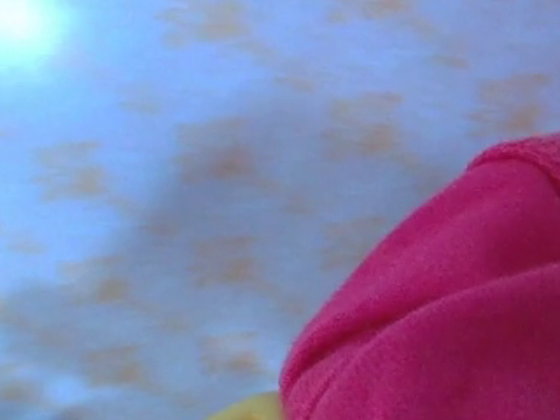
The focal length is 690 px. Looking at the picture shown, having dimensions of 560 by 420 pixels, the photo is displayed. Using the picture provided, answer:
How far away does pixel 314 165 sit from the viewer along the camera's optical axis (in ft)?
1.445

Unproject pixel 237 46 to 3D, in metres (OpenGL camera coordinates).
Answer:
(-0.024, 0.094, -0.390)

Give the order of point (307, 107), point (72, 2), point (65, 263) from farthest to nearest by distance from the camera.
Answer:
point (65, 263), point (307, 107), point (72, 2)

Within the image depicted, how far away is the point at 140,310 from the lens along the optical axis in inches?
20.31

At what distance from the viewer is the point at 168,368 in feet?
1.820

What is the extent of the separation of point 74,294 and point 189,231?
104 mm

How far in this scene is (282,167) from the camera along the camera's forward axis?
0.441 metres

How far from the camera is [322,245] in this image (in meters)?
0.481

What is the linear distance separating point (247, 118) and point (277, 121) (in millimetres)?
18

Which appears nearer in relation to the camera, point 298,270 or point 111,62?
point 111,62

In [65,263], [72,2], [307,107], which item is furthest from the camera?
[65,263]

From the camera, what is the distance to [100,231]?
47.0cm

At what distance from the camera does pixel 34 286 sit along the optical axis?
0.499 meters

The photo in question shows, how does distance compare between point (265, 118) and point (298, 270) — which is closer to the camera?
point (265, 118)

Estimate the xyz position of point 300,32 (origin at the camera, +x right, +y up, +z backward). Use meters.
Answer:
(0.012, 0.101, -0.385)

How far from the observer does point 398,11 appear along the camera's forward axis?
377 mm

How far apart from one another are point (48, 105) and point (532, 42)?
0.290m

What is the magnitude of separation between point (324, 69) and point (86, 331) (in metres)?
0.276

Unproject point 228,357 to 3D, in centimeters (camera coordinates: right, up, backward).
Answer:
(-4.0, -11.6, -54.9)

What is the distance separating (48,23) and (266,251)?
0.676ft

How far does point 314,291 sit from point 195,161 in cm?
13.9

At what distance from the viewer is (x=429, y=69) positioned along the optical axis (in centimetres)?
40.0

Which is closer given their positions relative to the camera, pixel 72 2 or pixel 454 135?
pixel 72 2
